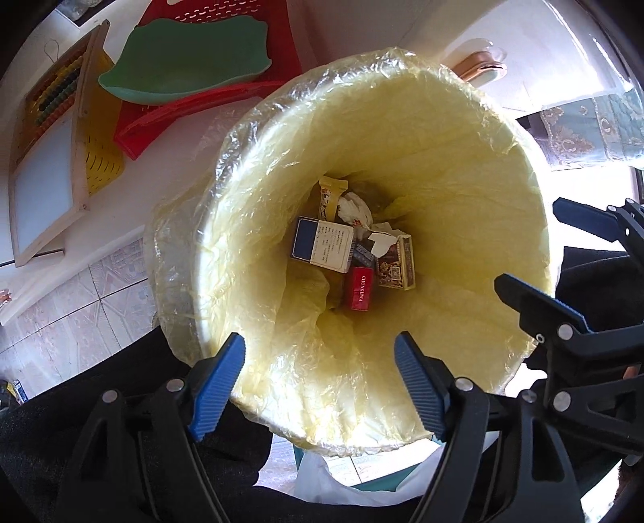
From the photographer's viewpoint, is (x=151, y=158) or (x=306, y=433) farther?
(x=151, y=158)

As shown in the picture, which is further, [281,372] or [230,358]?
[281,372]

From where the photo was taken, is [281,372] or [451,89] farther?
[281,372]

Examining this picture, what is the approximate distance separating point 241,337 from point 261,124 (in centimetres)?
9.4

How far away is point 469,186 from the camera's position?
17.3 centimetres

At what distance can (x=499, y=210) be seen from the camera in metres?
0.156

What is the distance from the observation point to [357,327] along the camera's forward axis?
25.6cm

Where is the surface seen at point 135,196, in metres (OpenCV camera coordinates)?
(-0.230, -0.094, 0.241)

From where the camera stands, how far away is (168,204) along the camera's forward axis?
0.322 feet

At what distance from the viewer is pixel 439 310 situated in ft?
0.800

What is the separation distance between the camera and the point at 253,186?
110mm

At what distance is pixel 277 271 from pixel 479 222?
0.188 m

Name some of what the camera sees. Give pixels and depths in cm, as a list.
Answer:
- bin [463, 161]: 15.4 cm

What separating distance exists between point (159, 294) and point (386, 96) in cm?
15.4

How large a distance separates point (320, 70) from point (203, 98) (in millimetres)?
124

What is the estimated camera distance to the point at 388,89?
9.8cm

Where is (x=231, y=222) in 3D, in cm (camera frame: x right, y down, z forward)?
(-4.2, -2.3, 11.5)

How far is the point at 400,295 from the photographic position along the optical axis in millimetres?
300
